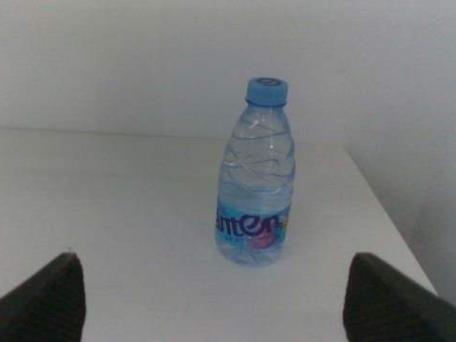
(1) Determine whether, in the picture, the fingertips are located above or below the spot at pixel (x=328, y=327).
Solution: Above
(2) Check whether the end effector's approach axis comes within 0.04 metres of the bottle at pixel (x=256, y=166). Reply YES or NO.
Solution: NO
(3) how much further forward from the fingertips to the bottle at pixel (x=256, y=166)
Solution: Around 230 millimetres
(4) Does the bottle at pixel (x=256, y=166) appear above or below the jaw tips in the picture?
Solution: Above
